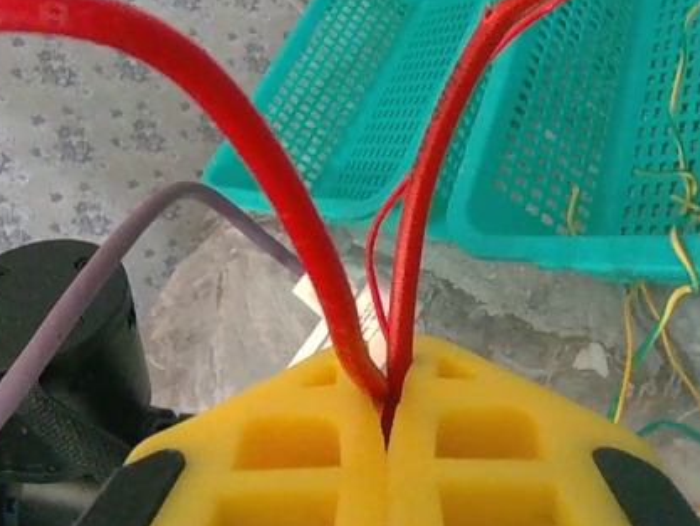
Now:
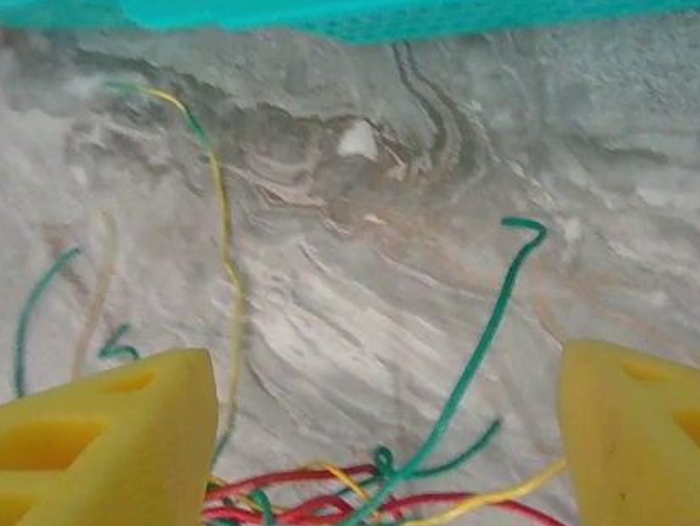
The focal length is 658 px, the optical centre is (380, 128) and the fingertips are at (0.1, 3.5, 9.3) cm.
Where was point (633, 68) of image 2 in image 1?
out of view
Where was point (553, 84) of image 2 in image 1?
out of view
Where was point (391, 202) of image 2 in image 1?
[619, 415]
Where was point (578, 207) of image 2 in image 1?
out of view
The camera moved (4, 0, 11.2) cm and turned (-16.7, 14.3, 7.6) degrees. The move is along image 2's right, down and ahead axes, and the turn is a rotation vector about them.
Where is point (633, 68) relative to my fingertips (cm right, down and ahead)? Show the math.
Same point in image 1: out of view, so can't triangulate
Depth ≈ 24.2 cm
Right of the camera = (x - centre x) * depth / focal length = (633 - 380) * 24.2 / 658 = 9.3 cm
Down from the camera = (y - centre y) * depth / focal length = (68 - 128) * 24.2 / 658 = -2.2 cm
From the fingertips = (right, down, depth) - fingertips = (9.3, -2.2, 24.2) - (0.1, 3.5, 9.3) = (9.2, -5.7, 14.9) cm
Between the fingers? no
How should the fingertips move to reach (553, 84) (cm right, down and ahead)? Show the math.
Same point in image 1: out of view, so can't triangulate
Depth ≈ 25.7 cm
Right of the camera = (x - centre x) * depth / focal length = (553 - 380) * 25.7 / 658 = 6.8 cm
Down from the camera = (y - centre y) * depth / focal length = (84 - 128) * 25.7 / 658 = -1.7 cm
From the fingertips = (right, down, depth) - fingertips = (6.8, -1.7, 25.7) - (0.1, 3.5, 9.3) = (6.7, -5.2, 16.4) cm
Between the fingers? no
